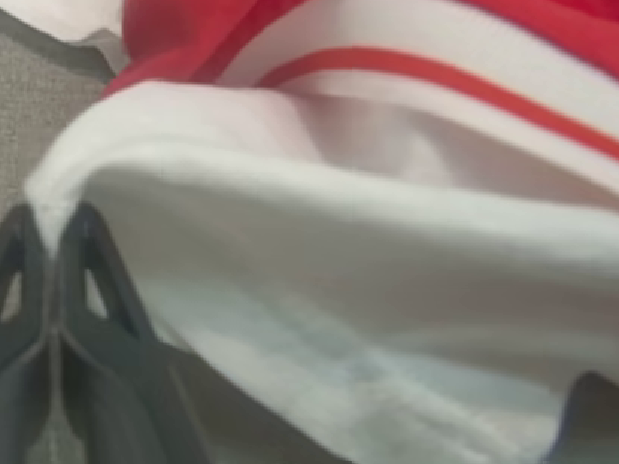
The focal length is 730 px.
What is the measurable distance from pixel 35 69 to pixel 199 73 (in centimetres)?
6.3

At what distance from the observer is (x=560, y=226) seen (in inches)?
4.24

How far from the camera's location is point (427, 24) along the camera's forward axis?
114 millimetres

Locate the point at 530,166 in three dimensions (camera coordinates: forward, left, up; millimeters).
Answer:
(110, -27, 9)

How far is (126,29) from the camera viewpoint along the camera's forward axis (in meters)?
0.154

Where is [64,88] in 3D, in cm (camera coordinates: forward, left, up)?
(17.3, 5.8, 3.5)

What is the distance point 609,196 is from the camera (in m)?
0.109

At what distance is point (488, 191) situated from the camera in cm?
11.3

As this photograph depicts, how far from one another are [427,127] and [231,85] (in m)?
0.038

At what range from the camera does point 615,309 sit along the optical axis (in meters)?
0.120

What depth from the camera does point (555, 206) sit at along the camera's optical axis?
0.109m

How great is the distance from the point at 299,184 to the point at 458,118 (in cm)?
2.5

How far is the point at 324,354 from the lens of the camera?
0.125 metres

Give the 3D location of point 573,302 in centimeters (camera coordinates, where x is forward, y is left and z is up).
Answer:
(11.9, -3.5, -0.9)

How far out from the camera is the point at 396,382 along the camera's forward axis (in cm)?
12.9
